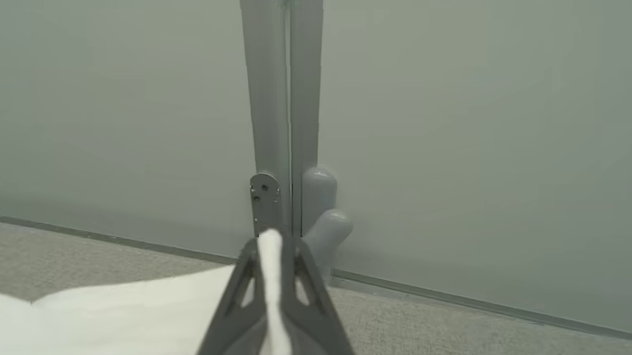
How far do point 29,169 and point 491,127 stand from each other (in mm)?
555

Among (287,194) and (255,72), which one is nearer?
(255,72)

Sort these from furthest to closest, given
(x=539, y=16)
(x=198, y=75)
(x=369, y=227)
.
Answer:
(x=369, y=227) → (x=198, y=75) → (x=539, y=16)

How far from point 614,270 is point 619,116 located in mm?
182

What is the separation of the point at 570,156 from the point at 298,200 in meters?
0.268

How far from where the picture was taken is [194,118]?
1.535ft

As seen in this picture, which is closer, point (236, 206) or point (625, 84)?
point (625, 84)

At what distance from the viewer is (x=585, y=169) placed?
435 millimetres

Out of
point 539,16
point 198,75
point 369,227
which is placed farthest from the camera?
point 369,227

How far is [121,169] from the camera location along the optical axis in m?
0.522

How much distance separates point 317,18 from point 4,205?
535mm

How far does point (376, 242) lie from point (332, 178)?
0.323ft

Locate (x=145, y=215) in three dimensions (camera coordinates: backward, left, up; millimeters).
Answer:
(-562, 228, -50)

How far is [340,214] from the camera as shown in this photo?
1.693 ft

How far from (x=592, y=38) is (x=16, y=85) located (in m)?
0.566

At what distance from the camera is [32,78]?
47.0 cm

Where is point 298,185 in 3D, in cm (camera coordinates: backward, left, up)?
(-50.6, 2.2, -0.9)

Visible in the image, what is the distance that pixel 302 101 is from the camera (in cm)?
44.7

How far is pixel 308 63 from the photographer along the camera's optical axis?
16.73 inches

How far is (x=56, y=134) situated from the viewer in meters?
0.508

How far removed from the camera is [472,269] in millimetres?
528

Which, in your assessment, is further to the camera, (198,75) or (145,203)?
(145,203)

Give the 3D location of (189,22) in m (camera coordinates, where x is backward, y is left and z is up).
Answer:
(-0.411, 0.119, 0.144)
